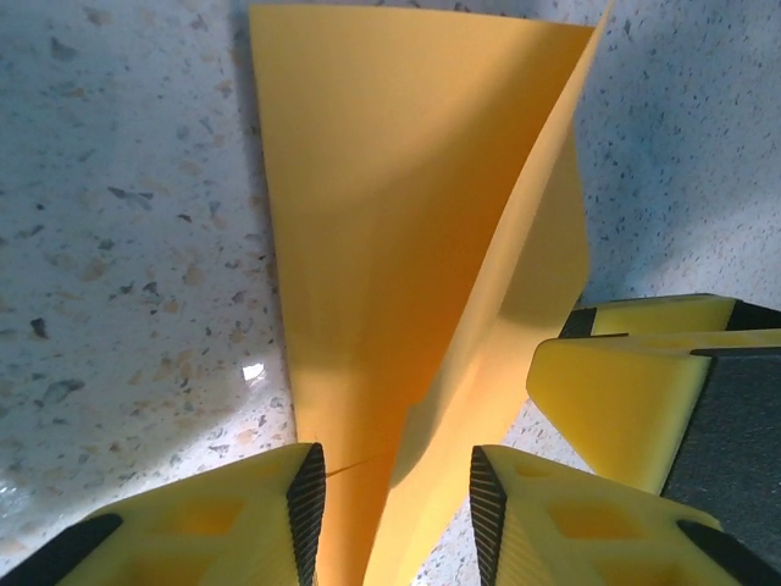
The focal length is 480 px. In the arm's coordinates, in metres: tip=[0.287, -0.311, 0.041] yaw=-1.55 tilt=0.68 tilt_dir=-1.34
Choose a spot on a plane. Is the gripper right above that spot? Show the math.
Plane: pixel (403, 220)
Going straight down, the gripper lands at: (321, 401)
Error right in the picture ~ 0.025 m
Error up in the picture ~ 0.040 m
Picture right, in the arm's axes = (cos(yaw), sin(yaw)) = (cos(-1.55), sin(-1.55)) = (0.021, -1.000)
Picture up, in the arm's axes = (-sin(yaw), cos(yaw)) = (1.000, 0.021)
Move = error right * picture right + error up * picture up = 0.025 * (0.021, -1.000) + 0.040 * (1.000, 0.021) = (0.041, -0.024) m
Goal = tip + move = (0.287, -0.311) + (0.041, -0.024) = (0.328, -0.335) m
Length of the move = sqrt(0.041**2 + (-0.024)**2) = 0.048 m
Lined up (within 0.02 m)? 0.048 >= 0.02, so no
